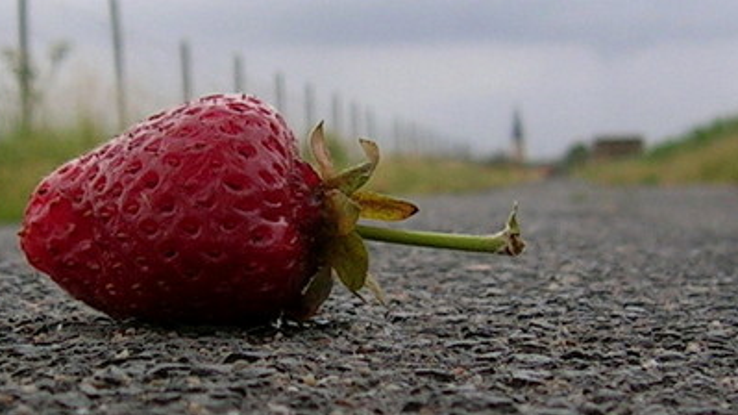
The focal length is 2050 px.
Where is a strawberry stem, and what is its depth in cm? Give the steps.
Position in the image: (452, 238)
Endpoints: (356, 230), (524, 239)
Size in the image = sqrt((524 - 356)^2 + (239 - 230)^2) = 168 px
Actual size: about 1.8 cm
Distance = focal length * actual size / size in the image = 2050 * 1.8 / 168 = 22.0 cm
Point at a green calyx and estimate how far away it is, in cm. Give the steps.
Position in the image: (365, 226)
Endpoints: (326, 217), (524, 249)
Size in the image = sqrt((524 - 326)^2 + (249 - 217)^2) = 201 px
Actual size: about 2.2 cm
Distance = focal length * actual size / size in the image = 2050 * 2.2 / 201 = 22.4 cm
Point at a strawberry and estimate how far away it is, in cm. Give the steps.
Position in the image: (215, 221)
Endpoints: (26, 221), (515, 221)
Size in the image = 515 - 26 = 489 px
Actual size: about 5.3 cm
Distance = focal length * actual size / size in the image = 2050 * 5.3 / 489 = 22.2 cm
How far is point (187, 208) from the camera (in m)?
0.220
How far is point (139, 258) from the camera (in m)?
0.222
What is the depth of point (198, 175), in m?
0.221
